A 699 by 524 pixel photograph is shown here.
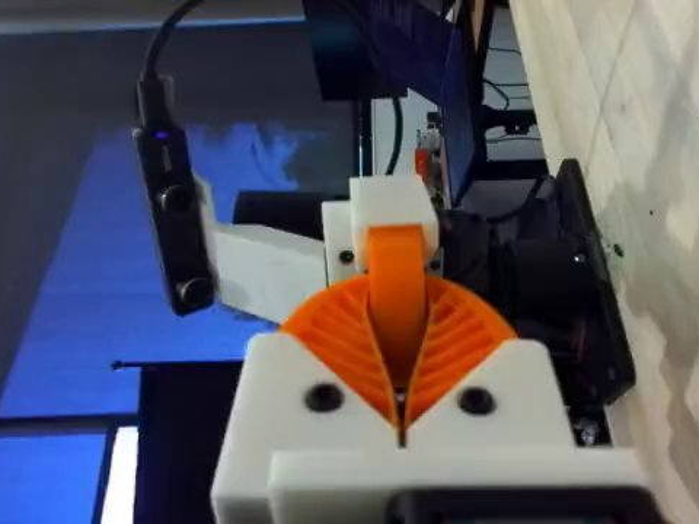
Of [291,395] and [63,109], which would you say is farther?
[63,109]

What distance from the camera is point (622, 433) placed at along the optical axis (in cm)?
37.3

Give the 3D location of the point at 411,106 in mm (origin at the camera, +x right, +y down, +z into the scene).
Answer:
(306, -763, 2591)

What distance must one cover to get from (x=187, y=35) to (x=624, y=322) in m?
3.16

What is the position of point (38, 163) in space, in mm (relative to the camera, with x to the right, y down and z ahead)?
(-1595, -508, 2859)

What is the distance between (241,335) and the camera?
249.1 cm

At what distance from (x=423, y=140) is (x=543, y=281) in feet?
6.12

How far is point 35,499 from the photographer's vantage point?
2301mm

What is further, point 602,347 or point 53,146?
point 53,146

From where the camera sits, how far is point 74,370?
2.47 m

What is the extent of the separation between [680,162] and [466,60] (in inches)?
25.62

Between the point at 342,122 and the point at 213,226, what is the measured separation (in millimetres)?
2460

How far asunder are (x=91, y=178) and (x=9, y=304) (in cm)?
71.4

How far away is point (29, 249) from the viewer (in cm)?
268.9

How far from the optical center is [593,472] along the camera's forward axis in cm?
10.6

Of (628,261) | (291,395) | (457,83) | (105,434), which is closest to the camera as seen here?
(291,395)

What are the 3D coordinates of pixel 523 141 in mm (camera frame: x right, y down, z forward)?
(801, -554, 2393)

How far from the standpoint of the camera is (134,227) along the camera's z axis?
2.70 m

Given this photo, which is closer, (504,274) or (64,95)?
(504,274)

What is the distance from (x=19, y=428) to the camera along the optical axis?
239.7cm

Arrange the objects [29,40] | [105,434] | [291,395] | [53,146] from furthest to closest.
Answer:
[29,40] > [53,146] > [105,434] > [291,395]

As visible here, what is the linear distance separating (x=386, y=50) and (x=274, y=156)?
1.63 metres

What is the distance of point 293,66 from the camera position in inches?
113.70
